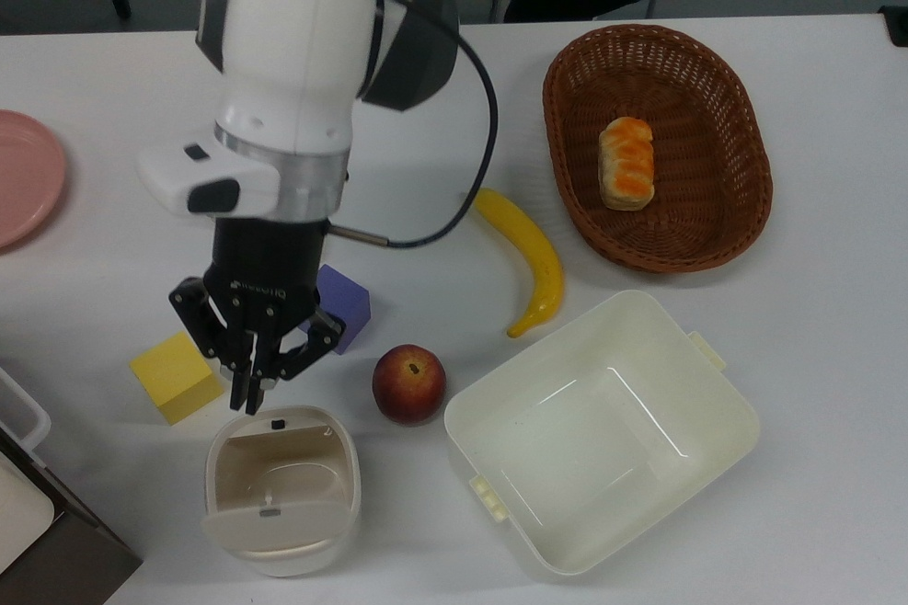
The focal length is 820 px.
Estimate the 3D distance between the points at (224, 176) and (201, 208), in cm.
2.4
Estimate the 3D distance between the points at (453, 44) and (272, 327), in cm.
23.7
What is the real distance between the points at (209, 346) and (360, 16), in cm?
26.8
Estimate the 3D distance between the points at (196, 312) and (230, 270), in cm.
6.8
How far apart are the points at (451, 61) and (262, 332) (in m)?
0.237
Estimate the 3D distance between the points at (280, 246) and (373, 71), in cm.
14.2
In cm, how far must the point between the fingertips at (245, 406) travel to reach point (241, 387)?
2.2
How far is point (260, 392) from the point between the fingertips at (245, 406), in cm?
2.7
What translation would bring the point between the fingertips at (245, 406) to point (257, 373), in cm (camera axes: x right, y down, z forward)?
1.6, -2.8, -3.3
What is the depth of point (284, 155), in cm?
49.5
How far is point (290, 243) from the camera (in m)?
0.537
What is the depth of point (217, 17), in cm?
51.1
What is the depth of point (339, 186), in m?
0.535
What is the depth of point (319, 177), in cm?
51.3
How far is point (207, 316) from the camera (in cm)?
61.2
